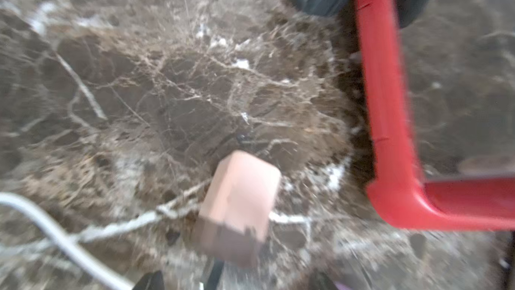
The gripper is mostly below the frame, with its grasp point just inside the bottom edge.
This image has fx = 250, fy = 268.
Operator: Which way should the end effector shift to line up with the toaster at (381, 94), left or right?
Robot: Right.
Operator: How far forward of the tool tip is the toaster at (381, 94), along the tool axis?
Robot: 8.7 centimeters.
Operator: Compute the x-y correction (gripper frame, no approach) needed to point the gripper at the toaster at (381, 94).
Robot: Right by 9.0 centimeters / up by 4.4 centimeters.
